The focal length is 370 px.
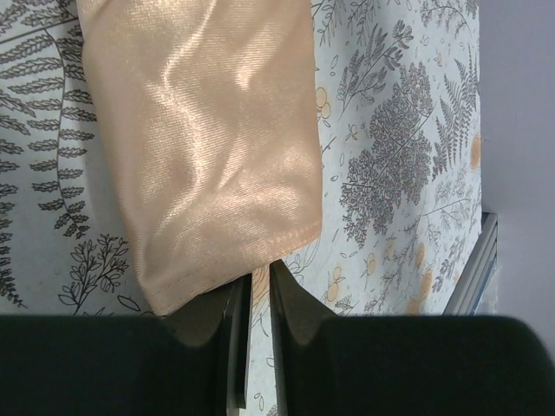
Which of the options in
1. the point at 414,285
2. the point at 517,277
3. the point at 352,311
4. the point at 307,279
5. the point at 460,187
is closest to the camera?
the point at 307,279

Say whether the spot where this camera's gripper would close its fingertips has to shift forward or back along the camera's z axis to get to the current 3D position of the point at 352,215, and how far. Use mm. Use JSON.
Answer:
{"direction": "forward", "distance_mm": 74}

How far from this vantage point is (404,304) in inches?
12.05

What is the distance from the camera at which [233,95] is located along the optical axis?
4.39 inches

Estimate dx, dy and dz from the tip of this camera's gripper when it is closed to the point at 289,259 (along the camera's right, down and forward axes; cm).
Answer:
(1.4, 0.4, 3.0)

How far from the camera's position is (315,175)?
5.41 inches

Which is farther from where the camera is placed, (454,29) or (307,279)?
(454,29)

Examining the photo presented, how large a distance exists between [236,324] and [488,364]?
0.246 ft

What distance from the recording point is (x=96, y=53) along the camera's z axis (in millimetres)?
90

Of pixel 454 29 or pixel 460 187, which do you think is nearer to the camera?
pixel 454 29

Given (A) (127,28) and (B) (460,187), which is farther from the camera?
(B) (460,187)

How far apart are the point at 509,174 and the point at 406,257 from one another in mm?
319

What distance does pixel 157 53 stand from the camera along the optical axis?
0.313 ft

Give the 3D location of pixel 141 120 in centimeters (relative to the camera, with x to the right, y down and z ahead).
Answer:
(-3.5, -2.3, 9.5)

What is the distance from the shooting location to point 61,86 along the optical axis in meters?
0.094

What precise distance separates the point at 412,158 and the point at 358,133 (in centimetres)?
8.7

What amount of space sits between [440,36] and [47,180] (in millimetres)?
309

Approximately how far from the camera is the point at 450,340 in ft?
0.110

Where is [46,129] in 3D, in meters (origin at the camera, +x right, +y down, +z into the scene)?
(-0.059, -0.020, 0.093)

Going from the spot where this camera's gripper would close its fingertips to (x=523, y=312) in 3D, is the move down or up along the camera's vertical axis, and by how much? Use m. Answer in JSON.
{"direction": "down", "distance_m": 0.153}

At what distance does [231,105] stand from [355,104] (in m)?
0.118

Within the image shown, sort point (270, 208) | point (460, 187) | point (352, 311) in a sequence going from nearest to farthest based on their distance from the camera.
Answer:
1. point (270, 208)
2. point (352, 311)
3. point (460, 187)

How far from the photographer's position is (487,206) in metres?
0.560

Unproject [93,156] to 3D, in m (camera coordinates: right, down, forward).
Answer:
(-0.052, -0.015, 0.103)

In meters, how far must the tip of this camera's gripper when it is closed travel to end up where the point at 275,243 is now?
0.026

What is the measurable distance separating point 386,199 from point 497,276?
44.8cm

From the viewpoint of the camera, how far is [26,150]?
0.294 feet
